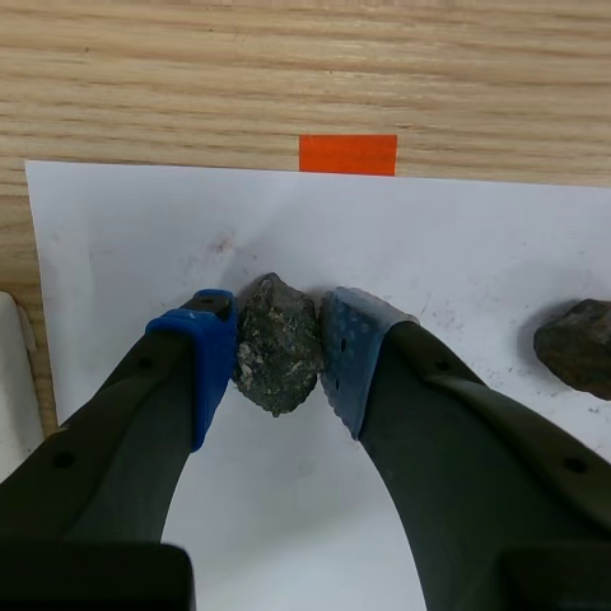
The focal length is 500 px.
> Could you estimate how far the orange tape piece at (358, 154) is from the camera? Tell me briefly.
About 10.3 cm from the camera.
